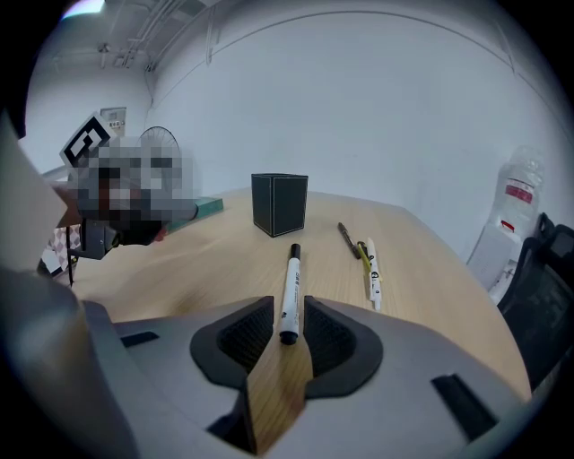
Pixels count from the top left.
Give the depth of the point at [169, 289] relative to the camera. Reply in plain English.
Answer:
Measured from the camera, the point at [169, 289] is 5.3in away.
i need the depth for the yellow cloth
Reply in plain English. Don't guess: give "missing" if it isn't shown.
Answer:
missing
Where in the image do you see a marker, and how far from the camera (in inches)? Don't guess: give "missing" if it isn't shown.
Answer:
[289, 291], 5.5in
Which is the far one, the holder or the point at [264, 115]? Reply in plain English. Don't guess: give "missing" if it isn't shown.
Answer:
Checking the holder against the point at [264, 115], the farther from the camera turns out to be the point at [264, 115].
